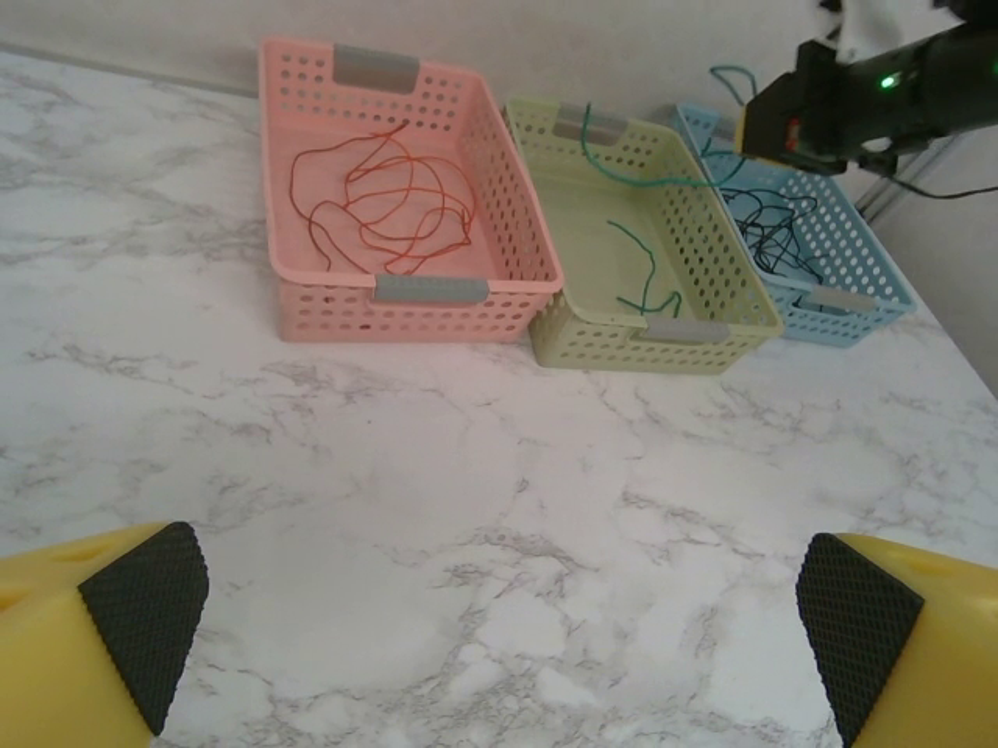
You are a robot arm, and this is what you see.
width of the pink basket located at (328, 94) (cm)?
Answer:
23.3 centimetres
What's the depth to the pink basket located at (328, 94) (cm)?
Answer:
57.3 centimetres
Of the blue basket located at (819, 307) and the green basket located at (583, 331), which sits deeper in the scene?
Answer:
The blue basket
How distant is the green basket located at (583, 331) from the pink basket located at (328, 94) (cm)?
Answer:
34.0 centimetres
